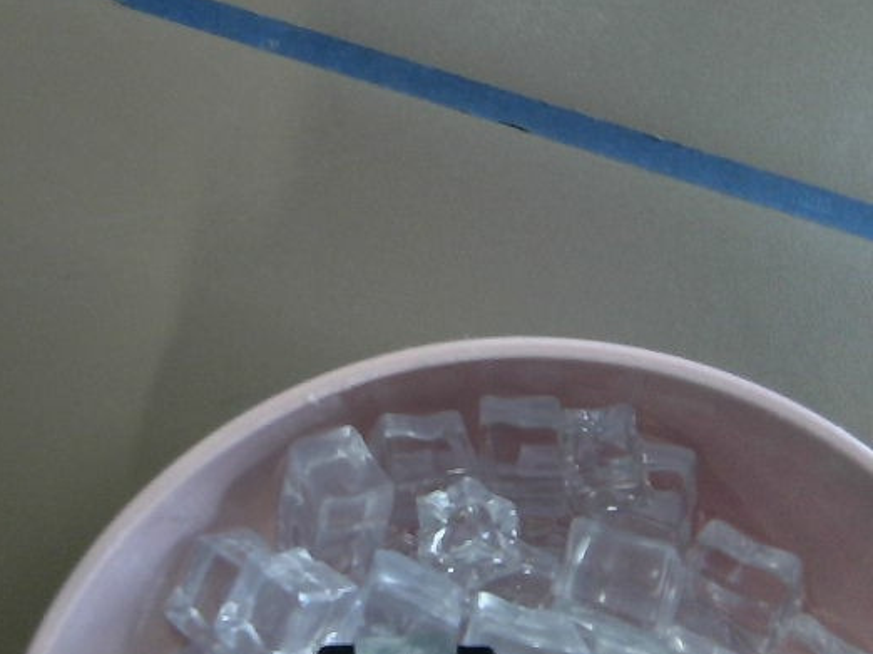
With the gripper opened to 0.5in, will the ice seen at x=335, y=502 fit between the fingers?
No.
